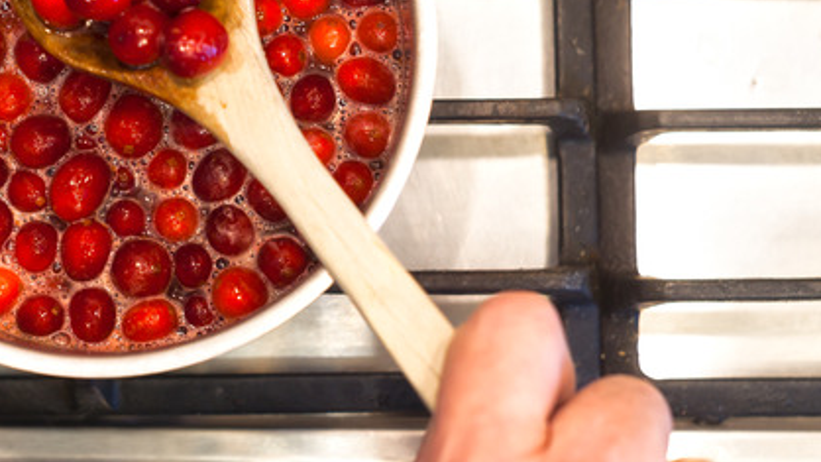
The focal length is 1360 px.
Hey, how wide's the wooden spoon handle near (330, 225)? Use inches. 0.6 in
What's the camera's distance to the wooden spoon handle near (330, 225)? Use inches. 14.2 in
